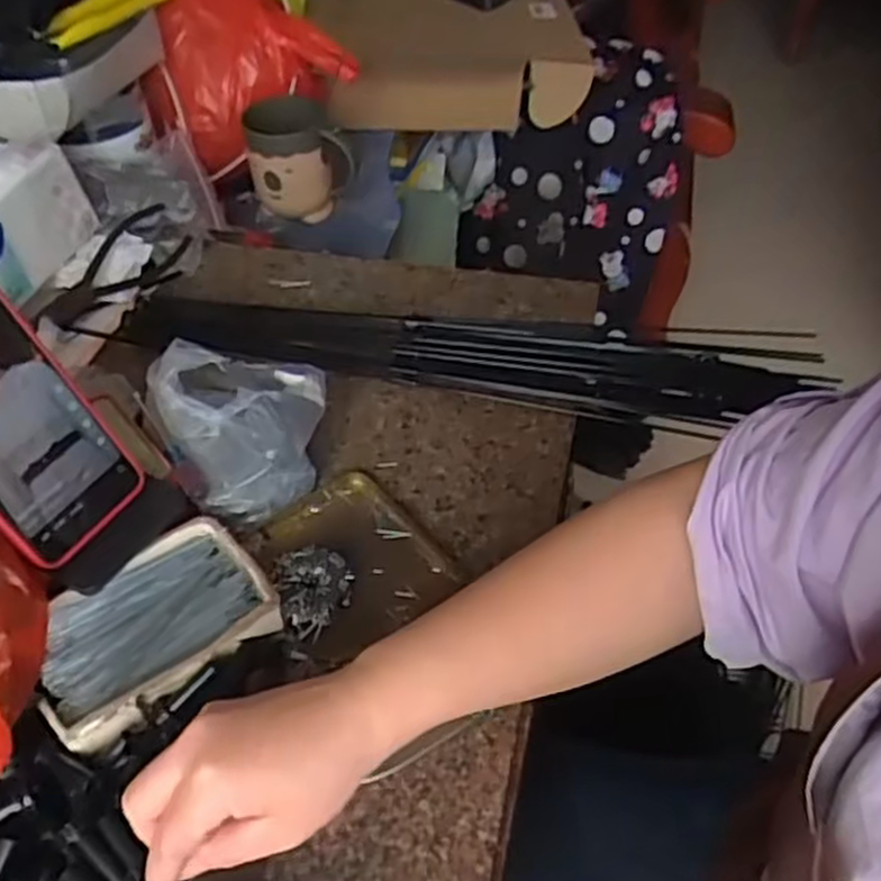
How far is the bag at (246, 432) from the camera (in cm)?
57.6
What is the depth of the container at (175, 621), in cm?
47.8
